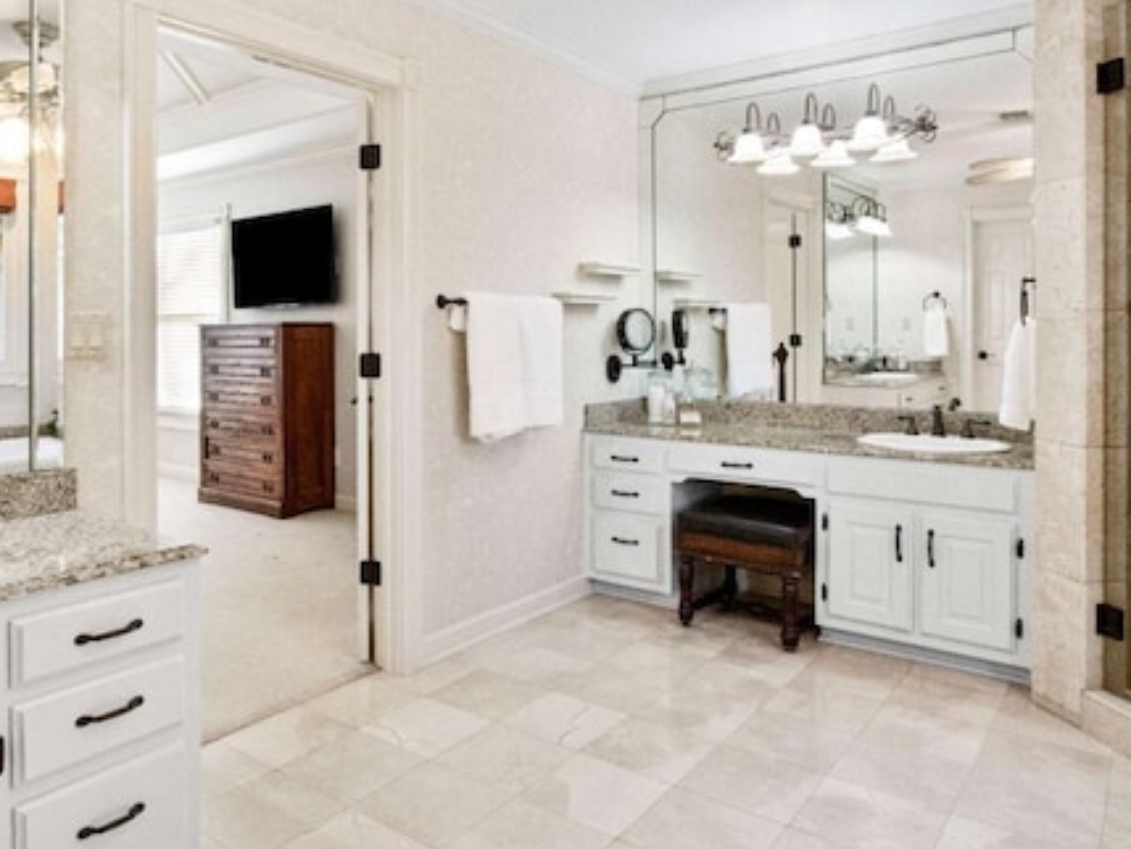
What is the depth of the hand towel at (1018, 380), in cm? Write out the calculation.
Endpoints: (1022, 319), (1015, 431)
True size ≈ 39.2 cm
Size in the image = sqrt((1022 - 1015)^2 + (431 - 319)^2) = 112 px
Focal length ≈ 860 px
Distance = focal length * true size / size in the image = 860 * 39.2 / 112 = 301.0 cm
